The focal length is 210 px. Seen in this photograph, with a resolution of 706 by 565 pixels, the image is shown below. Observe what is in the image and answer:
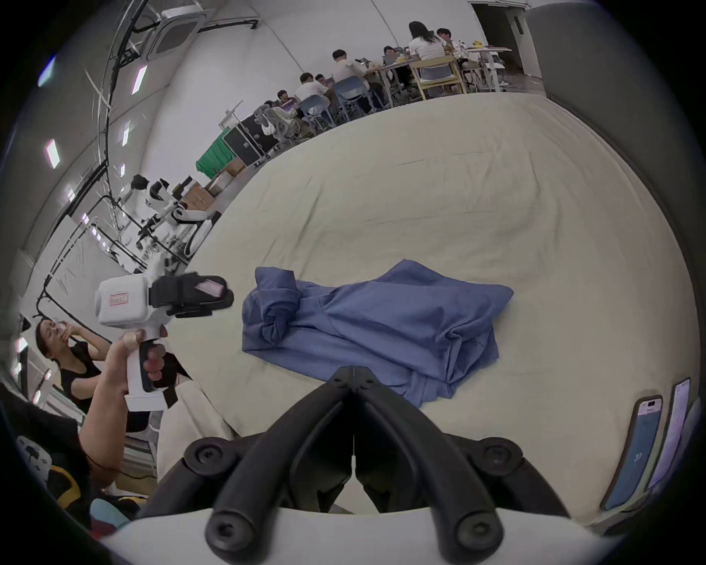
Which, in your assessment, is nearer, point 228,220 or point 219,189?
point 228,220

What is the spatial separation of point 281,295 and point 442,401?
0.887 feet

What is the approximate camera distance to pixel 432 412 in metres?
0.20

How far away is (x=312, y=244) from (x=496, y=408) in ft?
1.46

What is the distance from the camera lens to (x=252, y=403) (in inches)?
12.31

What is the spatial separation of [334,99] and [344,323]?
3.88 meters

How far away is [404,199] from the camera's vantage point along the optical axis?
1.317 feet

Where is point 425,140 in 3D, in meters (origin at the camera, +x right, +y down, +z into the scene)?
(0.219, -0.428, 0.510)

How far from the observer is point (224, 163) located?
611.1 cm

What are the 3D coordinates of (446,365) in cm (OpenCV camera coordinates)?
(10.4, 9.2, 20.7)

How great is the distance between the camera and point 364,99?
244.1cm

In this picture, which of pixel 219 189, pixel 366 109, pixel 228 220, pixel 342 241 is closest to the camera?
pixel 342 241

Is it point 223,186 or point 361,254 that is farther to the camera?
point 223,186

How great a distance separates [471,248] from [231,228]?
0.97 m

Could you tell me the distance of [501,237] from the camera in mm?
262

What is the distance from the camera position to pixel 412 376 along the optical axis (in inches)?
8.93

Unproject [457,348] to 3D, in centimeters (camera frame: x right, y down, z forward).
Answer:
(11.4, 7.1, 20.3)

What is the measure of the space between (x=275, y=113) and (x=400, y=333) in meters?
4.12

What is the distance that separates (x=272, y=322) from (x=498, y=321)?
327mm

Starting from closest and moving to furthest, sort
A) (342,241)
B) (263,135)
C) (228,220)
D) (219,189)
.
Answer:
(342,241) → (228,220) → (263,135) → (219,189)

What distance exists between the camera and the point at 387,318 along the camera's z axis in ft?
0.82

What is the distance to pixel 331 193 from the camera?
55.2 centimetres

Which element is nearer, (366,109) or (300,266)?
(300,266)
